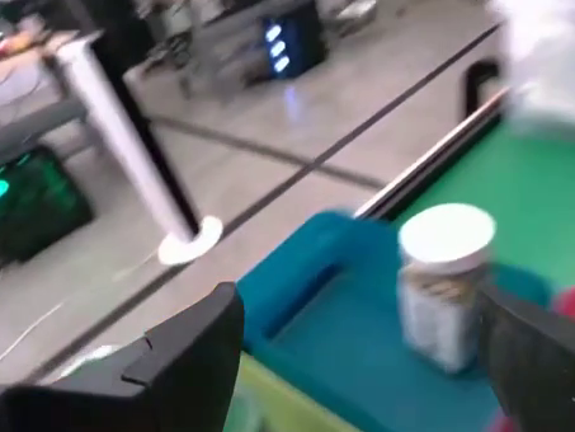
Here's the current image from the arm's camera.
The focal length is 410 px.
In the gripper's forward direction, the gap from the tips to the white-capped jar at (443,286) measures 10.3 cm.
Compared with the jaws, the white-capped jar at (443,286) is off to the right.
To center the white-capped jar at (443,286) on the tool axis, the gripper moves 5.7 cm to the right and 4.8 cm down.
